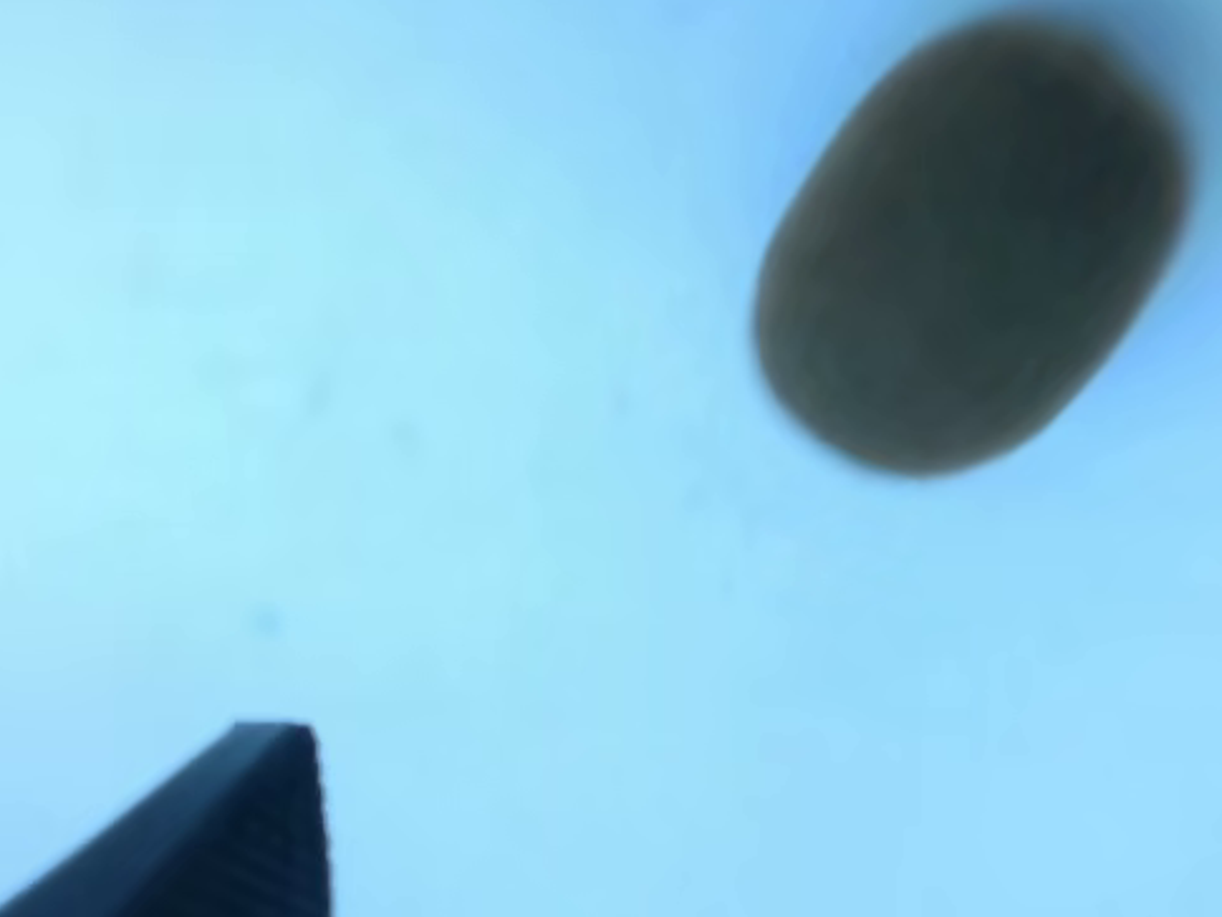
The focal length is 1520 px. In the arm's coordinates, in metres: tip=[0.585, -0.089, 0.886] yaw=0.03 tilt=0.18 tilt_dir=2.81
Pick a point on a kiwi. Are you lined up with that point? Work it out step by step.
Kiwi: pixel (978, 243)
Spot straight below the gripper: (911, 373)
Error right in the image ≈ 0.009 m
Error up in the image ≈ 0.020 m
Image right, in the arm's axes = (cos(yaw), sin(yaw)) = (cos(0.03), sin(0.03)) = (1.000, 0.030)
Image up, in the arm's axes = (-sin(yaw), cos(yaw)) = (-0.030, 1.000)
Move = error right * image right + error up * image up = 0.009 * (1.000, 0.030) + 0.020 * (-0.030, 1.000) = (0.008, 0.020) m
New position = tip + move = (0.585, -0.089) + (0.008, 0.020) = (0.593, -0.069) m
Length of the move = sqrt(0.008^2 + 0.020^2) = 0.022 m
Lined up (within 0.02 m)? 0.022 >= 0.02, so no
